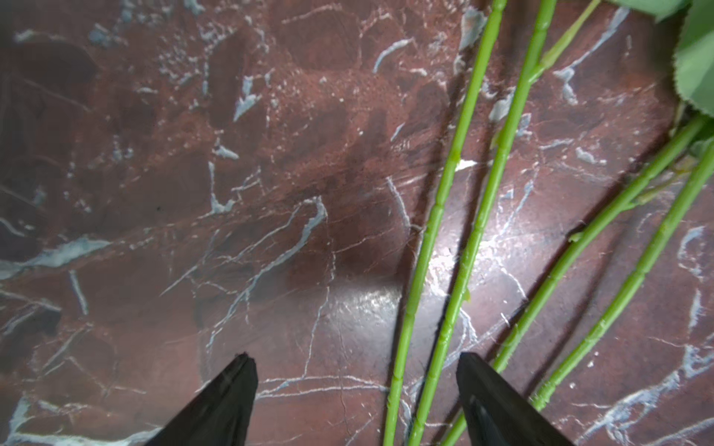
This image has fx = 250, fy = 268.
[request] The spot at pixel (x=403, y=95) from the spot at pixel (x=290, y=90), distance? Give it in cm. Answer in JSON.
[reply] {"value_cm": 4.6}
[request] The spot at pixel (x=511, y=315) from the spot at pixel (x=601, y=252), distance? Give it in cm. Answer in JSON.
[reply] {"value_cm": 5.2}
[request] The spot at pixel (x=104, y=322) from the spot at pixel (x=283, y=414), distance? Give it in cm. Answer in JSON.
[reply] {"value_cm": 10.1}
